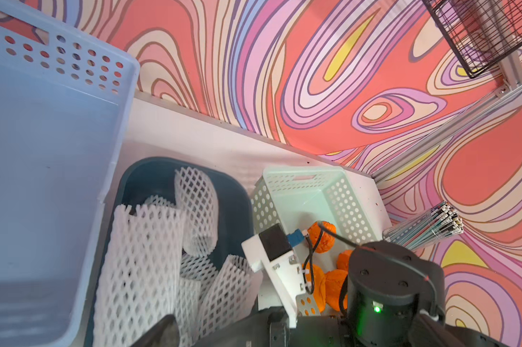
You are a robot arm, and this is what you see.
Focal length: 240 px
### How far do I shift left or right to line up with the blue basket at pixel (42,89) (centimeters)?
33.5 cm left

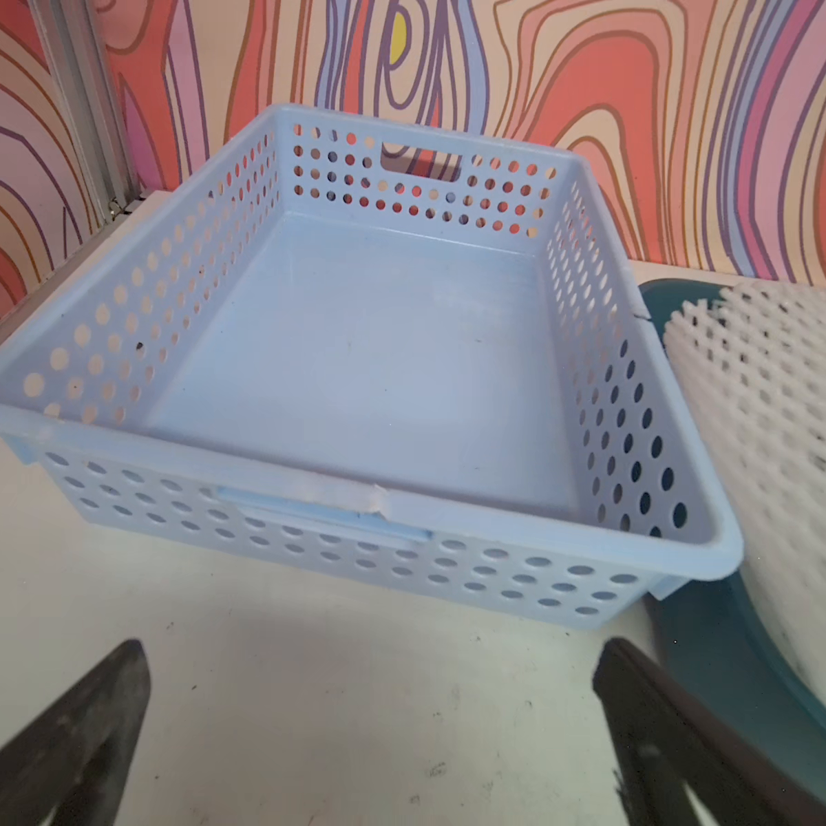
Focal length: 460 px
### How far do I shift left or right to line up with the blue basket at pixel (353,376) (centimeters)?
1.2 cm left

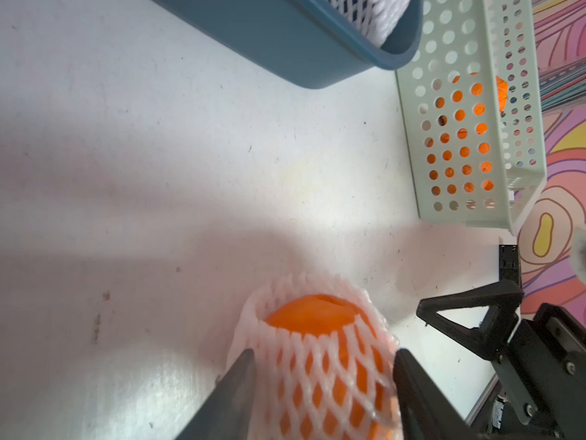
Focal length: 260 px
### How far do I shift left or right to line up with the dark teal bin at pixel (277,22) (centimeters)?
2.0 cm left

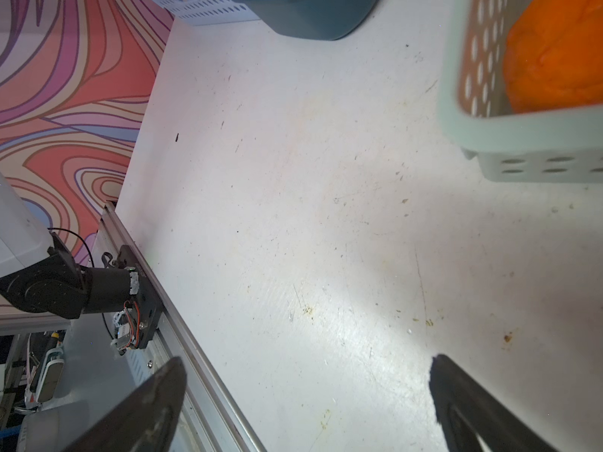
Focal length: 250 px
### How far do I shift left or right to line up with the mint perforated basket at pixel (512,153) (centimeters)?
6.2 cm right

